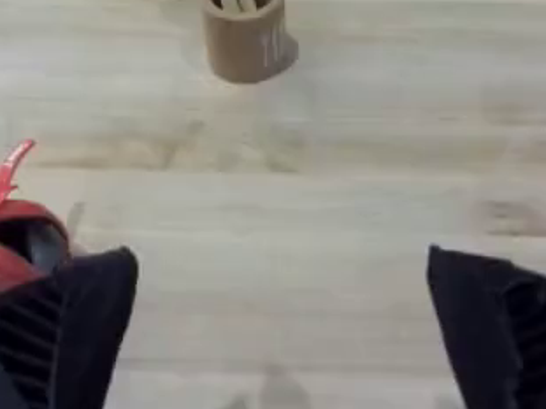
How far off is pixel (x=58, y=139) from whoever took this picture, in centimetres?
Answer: 43.8 cm
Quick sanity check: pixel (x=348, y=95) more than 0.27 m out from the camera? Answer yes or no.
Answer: yes
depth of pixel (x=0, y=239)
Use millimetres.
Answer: 330 mm
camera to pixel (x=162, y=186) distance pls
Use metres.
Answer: 0.413 m
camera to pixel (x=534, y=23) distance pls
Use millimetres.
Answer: 501 mm
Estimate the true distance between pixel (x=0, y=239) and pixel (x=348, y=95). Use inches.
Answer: 9.9 in
